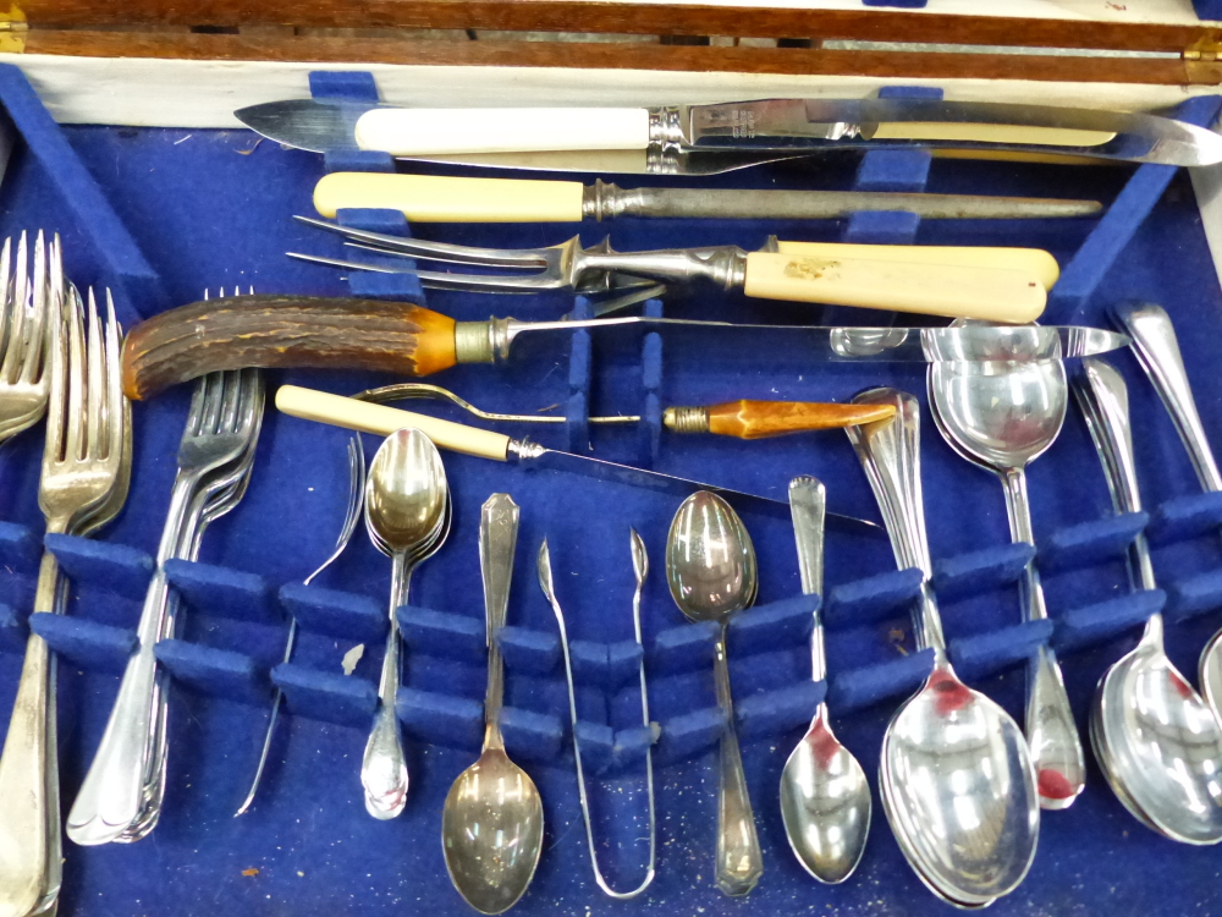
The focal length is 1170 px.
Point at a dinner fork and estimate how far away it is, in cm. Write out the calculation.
Position in the image: (141, 679)
Edge pixels: (93, 840), (232, 371)
Apparent size = sqrt((232 - 93)^2 + (840 - 371)^2) = 489 px
Real size ≈ 17.5 cm
Depth = focal length * real size / apparent size = 1170 * 17.5 / 489 = 41.9 cm
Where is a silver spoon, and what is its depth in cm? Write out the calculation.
Position in the image: (946, 719)
Edge pixels: (876, 389), (983, 902)
Apparent size = sqrt((983 - 876)^2 + (902 - 389)^2) = 524 px
Real size ≈ 18.6 cm
Depth = focal length * real size / apparent size = 1170 * 18.6 / 524 = 41.5 cm
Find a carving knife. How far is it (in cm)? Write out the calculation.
Position in the image: (489, 339)
Edge pixels: (130, 339), (1127, 339)
Apparent size = 1127 - 130 = 997 px
Real size ≈ 39.1 cm
Depth = focal length * real size / apparent size = 1170 * 39.1 / 997 = 45.9 cm
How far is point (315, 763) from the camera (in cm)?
42.7
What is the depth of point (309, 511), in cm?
46.4
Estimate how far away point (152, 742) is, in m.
0.41
